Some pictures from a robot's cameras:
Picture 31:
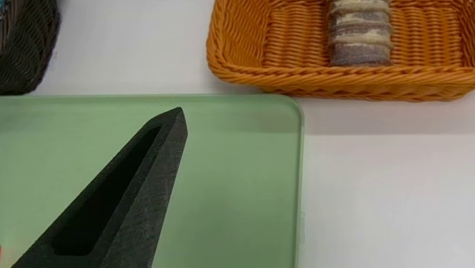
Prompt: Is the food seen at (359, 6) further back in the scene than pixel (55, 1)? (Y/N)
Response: N

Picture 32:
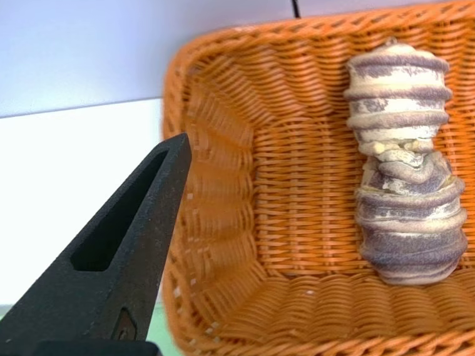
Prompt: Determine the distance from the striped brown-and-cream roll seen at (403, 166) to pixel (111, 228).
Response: Approx. 18.6 cm

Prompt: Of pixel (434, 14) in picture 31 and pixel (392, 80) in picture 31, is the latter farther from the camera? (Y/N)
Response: N

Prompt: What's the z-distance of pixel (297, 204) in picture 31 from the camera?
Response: Approx. 41.9 cm

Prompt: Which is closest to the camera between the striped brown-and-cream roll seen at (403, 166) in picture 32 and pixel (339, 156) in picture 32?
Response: The striped brown-and-cream roll seen at (403, 166) in picture 32

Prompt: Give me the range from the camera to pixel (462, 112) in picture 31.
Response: Approx. 43.2 cm

